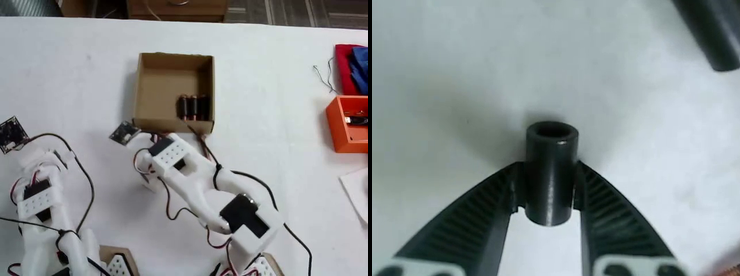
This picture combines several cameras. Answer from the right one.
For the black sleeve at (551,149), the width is 2.0 centimeters.
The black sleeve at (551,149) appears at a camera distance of 11.8 centimeters.
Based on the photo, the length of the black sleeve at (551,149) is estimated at 4.5 centimeters.
